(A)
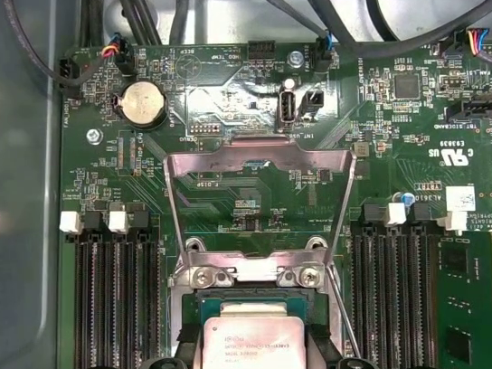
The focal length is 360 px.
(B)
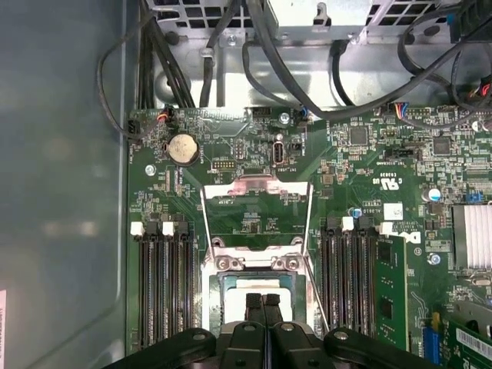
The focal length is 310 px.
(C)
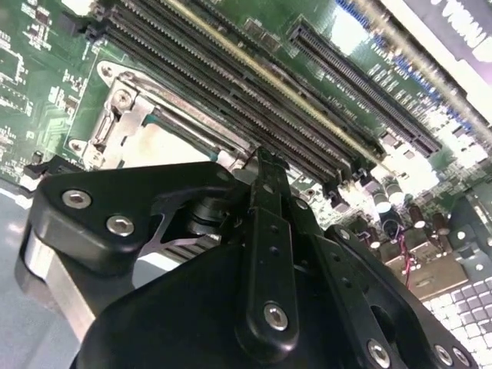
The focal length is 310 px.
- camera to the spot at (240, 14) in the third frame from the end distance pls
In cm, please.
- Around 18.8 centimeters.
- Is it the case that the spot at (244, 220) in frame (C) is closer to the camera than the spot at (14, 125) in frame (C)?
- yep
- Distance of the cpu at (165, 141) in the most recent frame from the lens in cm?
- Around 15.9 centimeters.
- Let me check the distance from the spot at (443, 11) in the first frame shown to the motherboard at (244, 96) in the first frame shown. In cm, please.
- Just about 11.4 centimeters.
